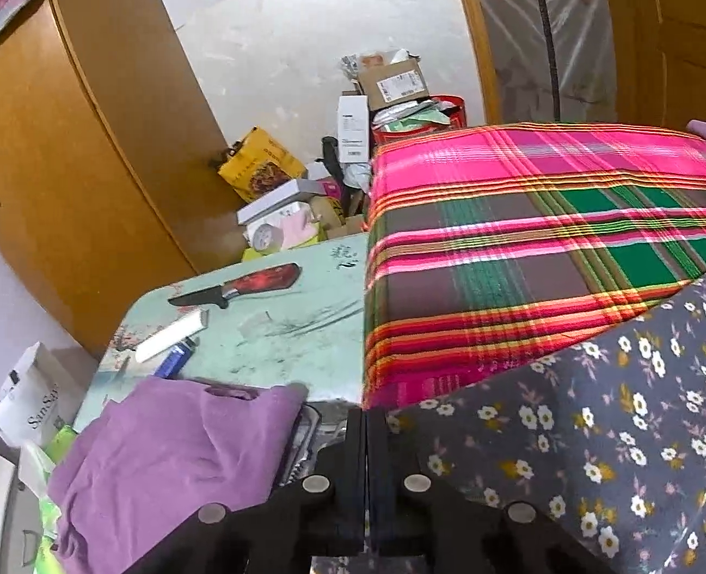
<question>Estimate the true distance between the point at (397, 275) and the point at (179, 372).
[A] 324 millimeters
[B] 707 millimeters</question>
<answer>[A]</answer>
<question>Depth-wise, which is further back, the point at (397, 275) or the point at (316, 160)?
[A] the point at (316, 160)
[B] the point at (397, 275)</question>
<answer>[A]</answer>
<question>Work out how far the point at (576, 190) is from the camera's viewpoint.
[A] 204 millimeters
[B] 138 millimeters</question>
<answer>[A]</answer>
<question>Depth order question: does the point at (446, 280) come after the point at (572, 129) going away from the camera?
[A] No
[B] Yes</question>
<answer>[A]</answer>
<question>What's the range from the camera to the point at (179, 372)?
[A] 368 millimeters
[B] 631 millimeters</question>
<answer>[A]</answer>
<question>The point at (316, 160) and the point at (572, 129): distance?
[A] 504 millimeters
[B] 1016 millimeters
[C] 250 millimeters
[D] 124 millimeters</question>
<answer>[B]</answer>
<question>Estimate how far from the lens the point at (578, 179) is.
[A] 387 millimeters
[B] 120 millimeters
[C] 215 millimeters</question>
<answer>[C]</answer>
